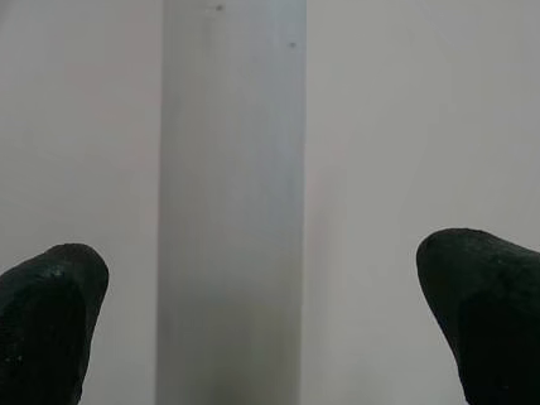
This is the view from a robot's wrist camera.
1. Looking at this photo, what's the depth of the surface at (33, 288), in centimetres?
Approx. 7.3 centimetres
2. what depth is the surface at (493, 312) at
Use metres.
Approx. 0.077 metres
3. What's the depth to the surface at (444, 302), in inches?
Approx. 3.6 inches
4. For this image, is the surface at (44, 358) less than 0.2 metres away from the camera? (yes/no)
Yes
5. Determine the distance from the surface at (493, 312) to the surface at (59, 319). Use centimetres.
Approx. 6.3 centimetres
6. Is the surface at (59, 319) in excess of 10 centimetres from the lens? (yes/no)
No
